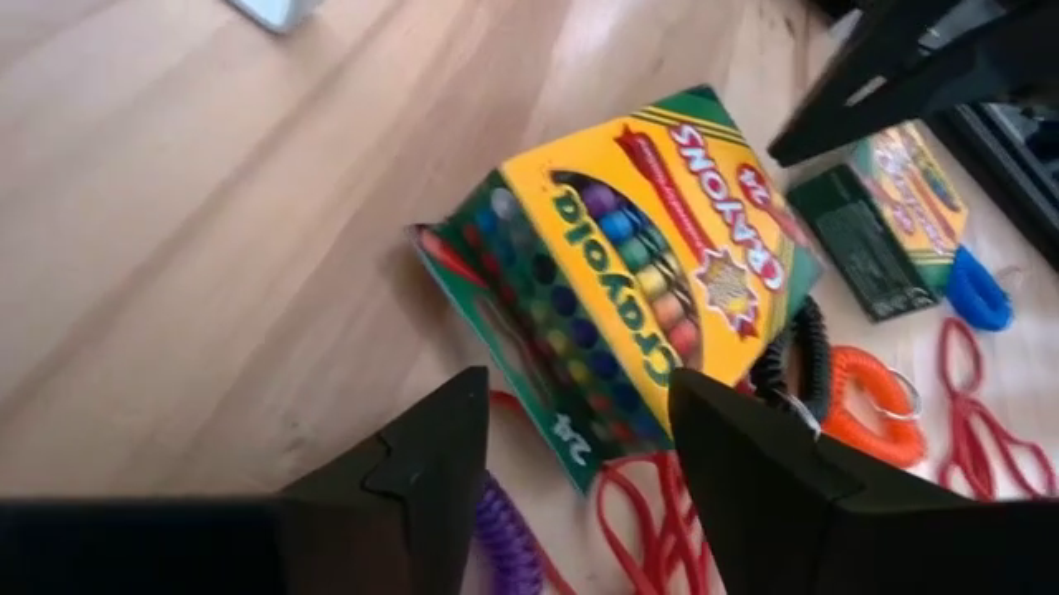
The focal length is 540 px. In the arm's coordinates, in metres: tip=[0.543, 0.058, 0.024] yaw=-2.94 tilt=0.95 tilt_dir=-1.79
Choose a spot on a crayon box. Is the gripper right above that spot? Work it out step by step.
Crayon box: pixel (622, 265)
Spot straight below the gripper: (546, 413)
Offset right in the picture ~ 0.006 m
Offset up in the picture ~ 0.029 m
Picture right, in the arm's axes = (cos(yaw), sin(yaw)) = (cos(-2.94), sin(-2.94)) = (-0.980, -0.200)
Picture up, in the arm's axes = (-sin(yaw), cos(yaw)) = (0.200, -0.980)
Move = offset right * picture right + offset up * picture up = 0.006 * (-0.980, -0.200) + 0.029 * (0.200, -0.980) = (0.000, -0.030) m
New position = tip + move = (0.543, 0.058) + (0.000, -0.030) = (0.543, 0.028) m
Distance to move = sqrt(0.000**2 + (-0.030)**2) = 0.030 m
Lined up (within 0.02 m)? 0.030 >= 0.02, so no
